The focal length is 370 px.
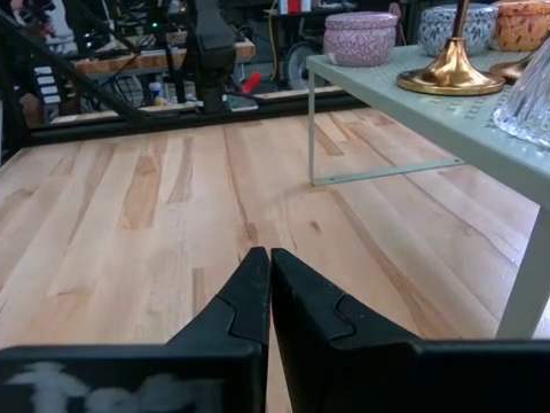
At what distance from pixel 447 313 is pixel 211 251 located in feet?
0.671

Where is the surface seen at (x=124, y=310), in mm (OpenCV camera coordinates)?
(-123, 84, 293)

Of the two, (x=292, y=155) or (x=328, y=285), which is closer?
(x=328, y=285)

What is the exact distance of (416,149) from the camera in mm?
541

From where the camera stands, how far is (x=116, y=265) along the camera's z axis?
34.2 cm

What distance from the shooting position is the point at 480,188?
443mm

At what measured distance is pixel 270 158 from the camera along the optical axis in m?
0.536

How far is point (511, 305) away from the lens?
17.2cm

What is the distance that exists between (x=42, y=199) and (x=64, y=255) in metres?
0.150

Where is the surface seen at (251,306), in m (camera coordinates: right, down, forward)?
(-0.005, 0.019, 0.070)

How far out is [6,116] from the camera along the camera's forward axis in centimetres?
59.2

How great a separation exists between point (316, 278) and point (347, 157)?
1.508ft

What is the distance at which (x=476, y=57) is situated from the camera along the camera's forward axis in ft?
1.138

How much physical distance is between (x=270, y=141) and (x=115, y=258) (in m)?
0.323

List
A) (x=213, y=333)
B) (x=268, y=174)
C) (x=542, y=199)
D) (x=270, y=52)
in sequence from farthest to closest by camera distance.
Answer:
1. (x=270, y=52)
2. (x=268, y=174)
3. (x=542, y=199)
4. (x=213, y=333)

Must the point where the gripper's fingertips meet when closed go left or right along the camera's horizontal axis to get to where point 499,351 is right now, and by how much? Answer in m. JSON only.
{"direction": "right", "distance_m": 0.021}

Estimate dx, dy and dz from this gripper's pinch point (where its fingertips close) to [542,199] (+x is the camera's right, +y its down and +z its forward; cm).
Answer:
(9.9, -2.1, 3.8)

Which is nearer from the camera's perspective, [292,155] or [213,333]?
[213,333]

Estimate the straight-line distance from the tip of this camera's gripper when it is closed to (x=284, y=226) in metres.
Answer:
0.282

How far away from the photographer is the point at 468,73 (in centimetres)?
24.7

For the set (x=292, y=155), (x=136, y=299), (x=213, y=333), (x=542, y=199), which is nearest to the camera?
(x=213, y=333)

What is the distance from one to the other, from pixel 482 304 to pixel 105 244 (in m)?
0.341

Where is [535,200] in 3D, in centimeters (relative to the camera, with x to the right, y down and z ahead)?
(9.9, -0.2, 15.0)

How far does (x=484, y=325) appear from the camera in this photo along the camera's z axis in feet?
0.907

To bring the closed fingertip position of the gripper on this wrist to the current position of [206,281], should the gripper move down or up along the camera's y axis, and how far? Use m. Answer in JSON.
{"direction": "down", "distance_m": 0.047}

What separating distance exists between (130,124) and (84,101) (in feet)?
0.524
